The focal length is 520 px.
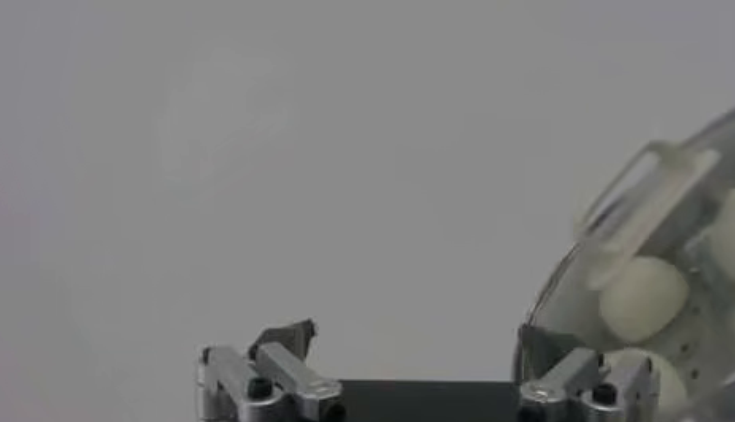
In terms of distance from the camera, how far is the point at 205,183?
0.657 meters

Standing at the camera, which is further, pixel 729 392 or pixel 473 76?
pixel 473 76

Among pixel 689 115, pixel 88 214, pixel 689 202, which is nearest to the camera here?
pixel 689 202

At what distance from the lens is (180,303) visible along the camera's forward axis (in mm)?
660

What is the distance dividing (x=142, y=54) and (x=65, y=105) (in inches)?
4.56

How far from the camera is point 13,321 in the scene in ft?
2.221

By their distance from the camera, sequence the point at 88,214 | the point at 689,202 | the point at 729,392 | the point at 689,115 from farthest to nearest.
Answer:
the point at 88,214 → the point at 689,115 → the point at 689,202 → the point at 729,392

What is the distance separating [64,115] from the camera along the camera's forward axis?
2.204ft

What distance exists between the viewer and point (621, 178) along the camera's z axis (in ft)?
1.998

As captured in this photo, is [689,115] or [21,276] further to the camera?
[21,276]

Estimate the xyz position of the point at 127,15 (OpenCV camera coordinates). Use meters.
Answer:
(-0.298, -0.245, 0.663)

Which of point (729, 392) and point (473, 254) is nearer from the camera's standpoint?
point (729, 392)

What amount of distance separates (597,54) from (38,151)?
70.3cm

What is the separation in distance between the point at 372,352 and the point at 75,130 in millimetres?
463

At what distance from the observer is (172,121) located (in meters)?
0.660

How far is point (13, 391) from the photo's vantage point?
677 millimetres

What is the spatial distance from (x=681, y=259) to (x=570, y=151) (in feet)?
0.747

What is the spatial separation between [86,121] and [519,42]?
0.546 metres

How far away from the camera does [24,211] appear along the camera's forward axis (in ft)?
2.220

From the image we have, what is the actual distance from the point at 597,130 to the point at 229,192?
1.497ft

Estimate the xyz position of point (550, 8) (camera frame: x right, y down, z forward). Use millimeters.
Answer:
(221, -245, 615)

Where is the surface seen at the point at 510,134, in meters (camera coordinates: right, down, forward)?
(0.174, -0.094, 0.625)

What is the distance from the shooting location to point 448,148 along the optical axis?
0.632 metres
